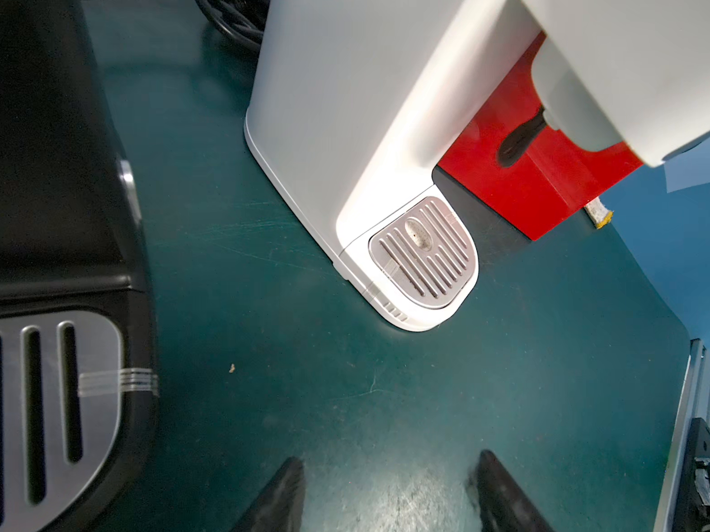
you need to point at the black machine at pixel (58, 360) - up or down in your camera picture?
up
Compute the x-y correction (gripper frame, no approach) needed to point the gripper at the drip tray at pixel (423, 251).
2.4 centimetres right, 0.1 centimetres up
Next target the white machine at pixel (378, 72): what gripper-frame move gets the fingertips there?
0.5 centimetres left, 10.0 centimetres up, 8.7 centimetres forward
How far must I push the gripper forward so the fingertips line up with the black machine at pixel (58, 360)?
2.1 centimetres
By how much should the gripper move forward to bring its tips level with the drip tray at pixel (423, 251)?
13.8 centimetres
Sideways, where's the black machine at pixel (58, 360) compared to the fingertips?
11.9 centimetres left
